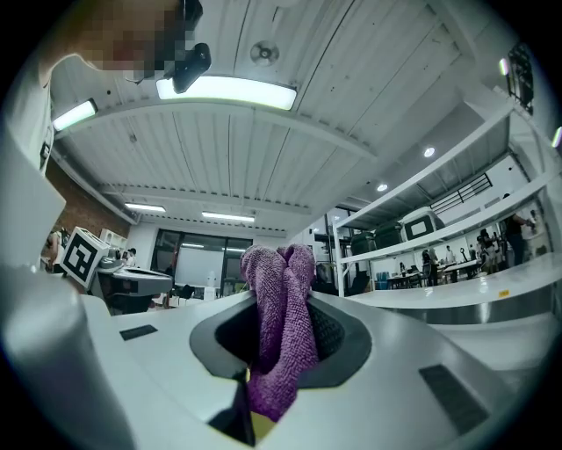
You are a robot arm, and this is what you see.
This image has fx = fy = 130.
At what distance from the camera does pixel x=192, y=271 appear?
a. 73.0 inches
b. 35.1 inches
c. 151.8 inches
c
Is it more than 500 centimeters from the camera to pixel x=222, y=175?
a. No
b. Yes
a
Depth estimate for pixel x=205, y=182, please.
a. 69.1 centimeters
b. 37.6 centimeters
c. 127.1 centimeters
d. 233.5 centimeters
d
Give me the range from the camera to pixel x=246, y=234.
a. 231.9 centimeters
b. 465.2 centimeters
b
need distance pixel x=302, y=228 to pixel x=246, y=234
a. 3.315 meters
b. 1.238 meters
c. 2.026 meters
c
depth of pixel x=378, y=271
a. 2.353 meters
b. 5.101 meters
b
